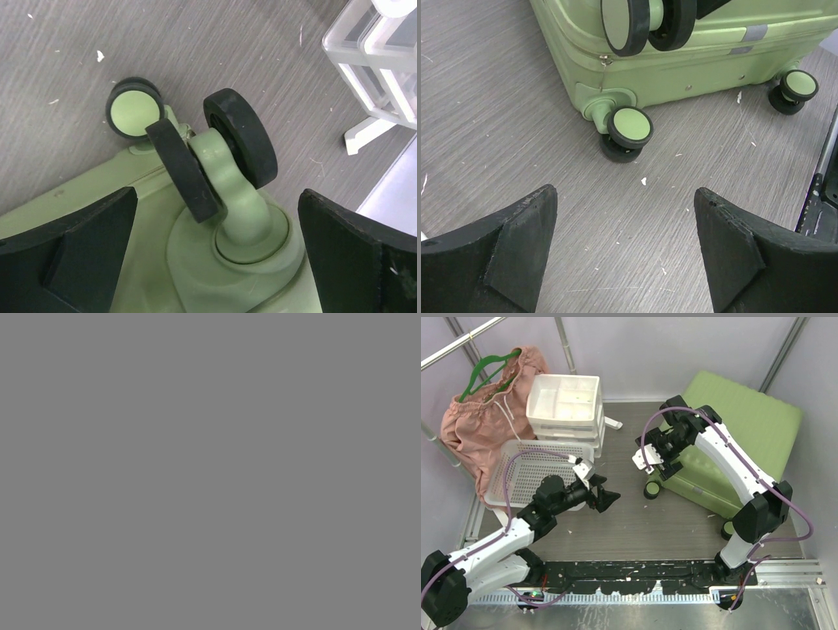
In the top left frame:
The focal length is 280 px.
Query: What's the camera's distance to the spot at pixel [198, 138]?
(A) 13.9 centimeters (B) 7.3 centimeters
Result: A
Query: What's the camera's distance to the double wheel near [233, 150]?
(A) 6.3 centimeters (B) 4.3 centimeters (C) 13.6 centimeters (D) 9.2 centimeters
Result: C
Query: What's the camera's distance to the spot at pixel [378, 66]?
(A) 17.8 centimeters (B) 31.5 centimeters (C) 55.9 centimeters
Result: B
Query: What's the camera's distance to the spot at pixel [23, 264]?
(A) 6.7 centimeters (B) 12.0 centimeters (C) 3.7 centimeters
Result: A
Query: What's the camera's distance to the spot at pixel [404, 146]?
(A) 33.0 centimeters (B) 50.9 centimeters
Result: B
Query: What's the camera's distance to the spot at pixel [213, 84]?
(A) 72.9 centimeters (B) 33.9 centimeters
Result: B
